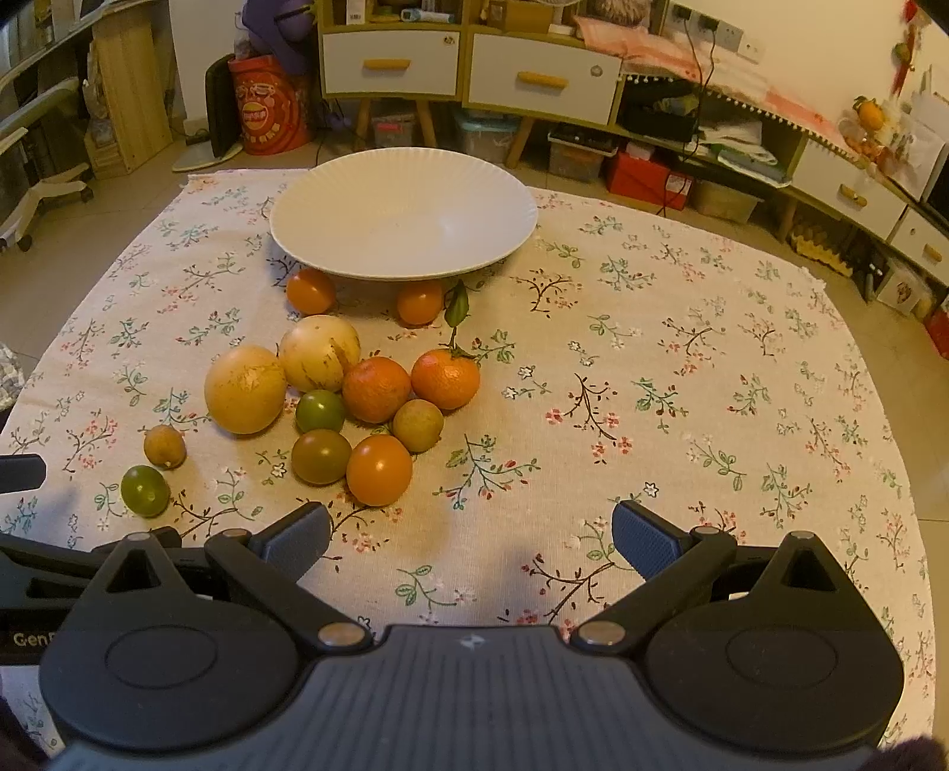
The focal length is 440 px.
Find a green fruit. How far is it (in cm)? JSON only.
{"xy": [146, 493], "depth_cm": 18.5}
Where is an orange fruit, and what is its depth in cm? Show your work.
Location: (377, 386)
Edge pixels: (351, 413), (399, 365)
Apparent size = sqrt((399 - 351)^2 + (413 - 365)^2) = 68 px
Physical size: about 3.7 cm
Distance from the camera = focal length * physical size / apparent size = 440 * 3.7 / 68 = 23.9 cm
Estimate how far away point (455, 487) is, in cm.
22.6
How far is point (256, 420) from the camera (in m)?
0.220
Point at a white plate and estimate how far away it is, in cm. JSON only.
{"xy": [390, 212], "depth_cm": 36.2}
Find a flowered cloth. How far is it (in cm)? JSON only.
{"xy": [667, 365], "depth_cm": 28.4}
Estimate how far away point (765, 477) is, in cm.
23.6
